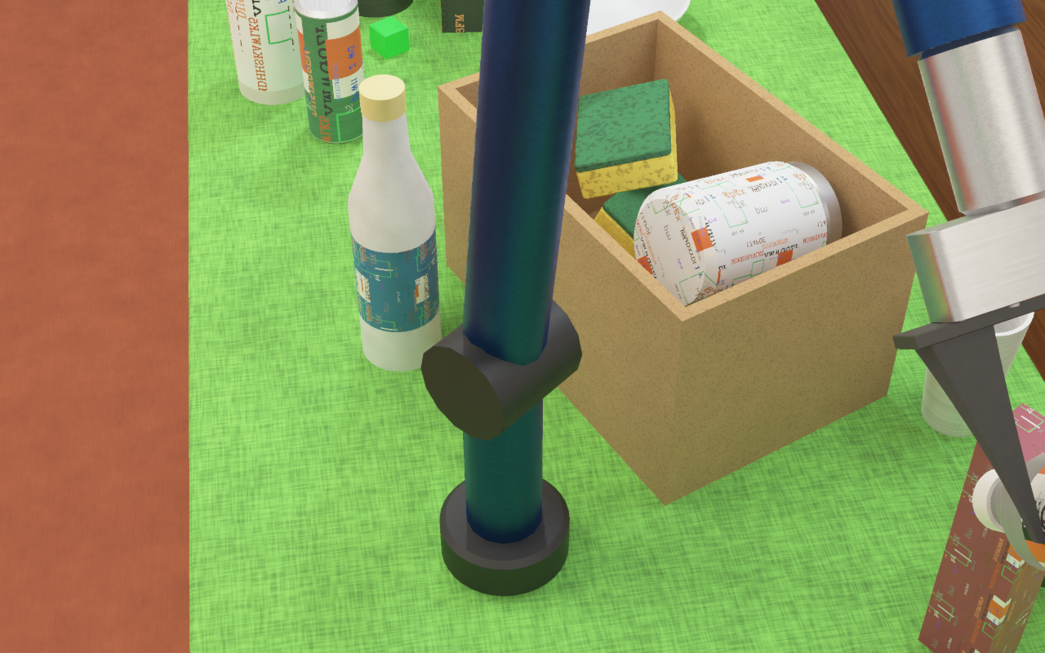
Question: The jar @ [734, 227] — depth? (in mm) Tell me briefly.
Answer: The distance from the camera to the jar @ [734, 227] is 967 mm.

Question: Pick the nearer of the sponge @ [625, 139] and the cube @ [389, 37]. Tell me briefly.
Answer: Of the sponge @ [625, 139] and the cube @ [389, 37], the shallower in depth is the sponge.

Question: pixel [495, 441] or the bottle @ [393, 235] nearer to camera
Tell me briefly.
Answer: Of pixel [495, 441] and the bottle @ [393, 235], the lower depth value goes to pixel [495, 441].

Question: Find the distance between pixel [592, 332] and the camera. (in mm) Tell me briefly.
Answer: Relative to the camera, pixel [592, 332] sits at a depth of 1015 mm.

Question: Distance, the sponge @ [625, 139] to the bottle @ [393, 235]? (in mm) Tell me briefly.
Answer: Between the sponge @ [625, 139] and the bottle @ [393, 235], the distance is 184 mm.

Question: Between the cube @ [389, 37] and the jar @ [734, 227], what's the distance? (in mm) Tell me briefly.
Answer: The actual distance between the cube @ [389, 37] and the jar @ [734, 227] is close to 558 mm.

